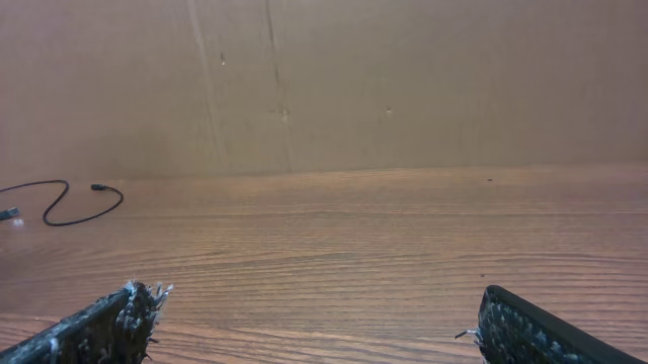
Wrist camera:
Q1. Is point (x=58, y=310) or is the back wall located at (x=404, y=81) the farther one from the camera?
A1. the back wall located at (x=404, y=81)

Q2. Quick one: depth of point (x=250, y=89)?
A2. 61.2 centimeters

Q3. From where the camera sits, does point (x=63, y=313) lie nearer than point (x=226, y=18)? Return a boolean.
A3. true

